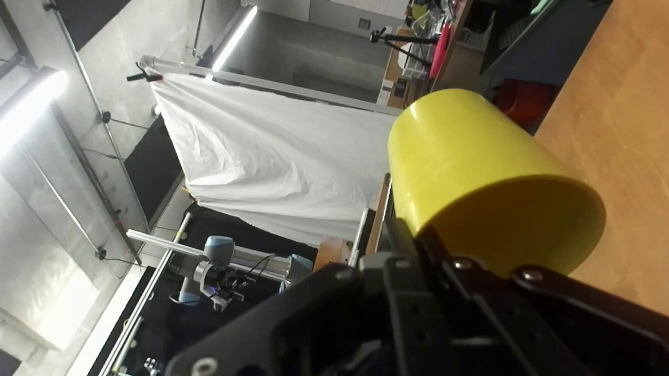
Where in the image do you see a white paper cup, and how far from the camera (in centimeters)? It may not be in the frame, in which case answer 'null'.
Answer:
null
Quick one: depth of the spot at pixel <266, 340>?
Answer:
Estimated at 9.3 cm.
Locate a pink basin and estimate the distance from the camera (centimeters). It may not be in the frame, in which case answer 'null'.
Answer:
null
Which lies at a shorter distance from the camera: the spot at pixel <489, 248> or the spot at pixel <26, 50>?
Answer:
the spot at pixel <489, 248>
